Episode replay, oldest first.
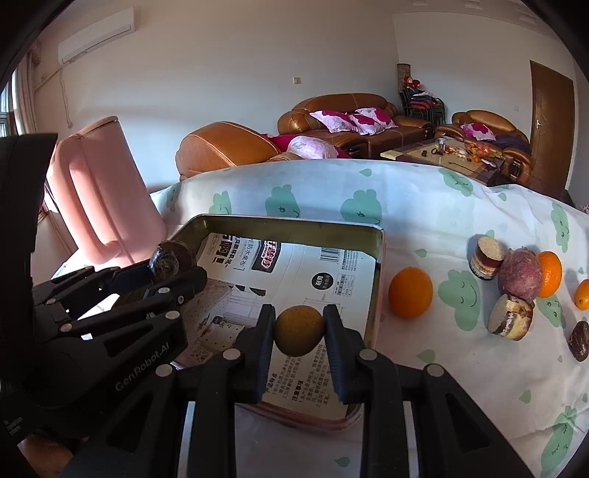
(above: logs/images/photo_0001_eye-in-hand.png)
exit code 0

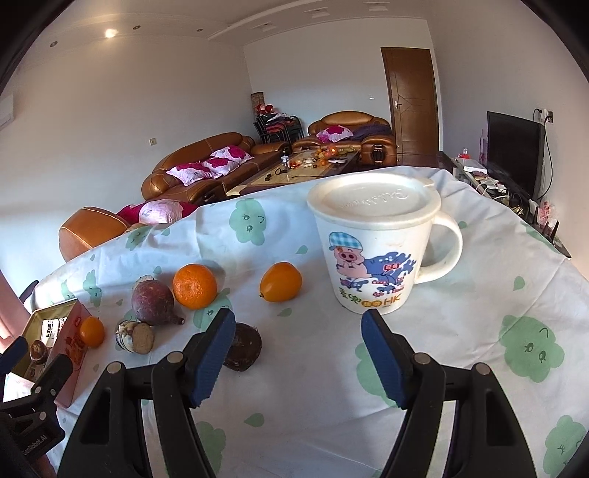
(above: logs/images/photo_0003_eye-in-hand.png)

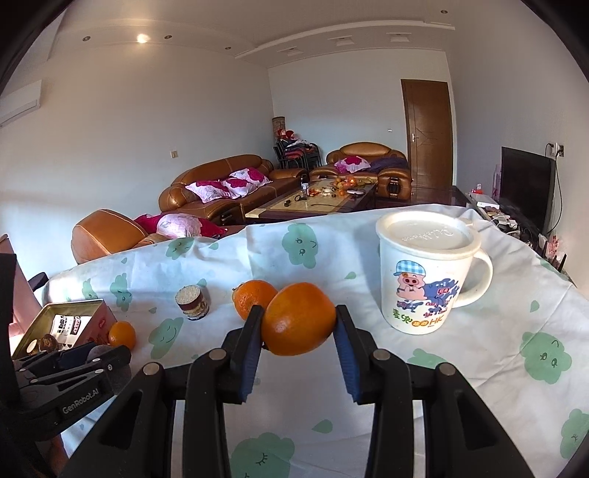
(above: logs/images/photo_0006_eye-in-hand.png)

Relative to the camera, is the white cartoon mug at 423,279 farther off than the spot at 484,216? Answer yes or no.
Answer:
No.
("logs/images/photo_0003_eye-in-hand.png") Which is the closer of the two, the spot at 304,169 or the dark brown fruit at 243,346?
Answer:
The dark brown fruit at 243,346.
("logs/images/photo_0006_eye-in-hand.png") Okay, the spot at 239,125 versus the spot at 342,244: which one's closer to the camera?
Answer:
The spot at 342,244.
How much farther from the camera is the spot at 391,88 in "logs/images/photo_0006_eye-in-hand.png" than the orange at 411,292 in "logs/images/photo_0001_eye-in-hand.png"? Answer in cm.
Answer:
284.6 cm.
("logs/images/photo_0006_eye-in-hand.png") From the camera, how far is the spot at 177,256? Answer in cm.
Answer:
Approximately 27.8 cm.
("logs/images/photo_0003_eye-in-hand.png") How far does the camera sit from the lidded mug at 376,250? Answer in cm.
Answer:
Approximately 13.3 cm.
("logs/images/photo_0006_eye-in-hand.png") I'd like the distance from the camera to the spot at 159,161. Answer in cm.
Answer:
Approximately 223.6 cm.
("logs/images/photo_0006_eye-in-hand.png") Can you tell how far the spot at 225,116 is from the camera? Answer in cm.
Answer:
Approximately 300.8 cm.
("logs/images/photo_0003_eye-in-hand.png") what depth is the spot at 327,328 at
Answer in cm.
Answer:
Approximately 17.8 cm.
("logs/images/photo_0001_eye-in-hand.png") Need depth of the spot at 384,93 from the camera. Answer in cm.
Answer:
Approximately 291.9 cm.
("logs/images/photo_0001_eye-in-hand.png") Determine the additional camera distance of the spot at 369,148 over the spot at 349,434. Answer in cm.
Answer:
Approximately 186.0 cm.
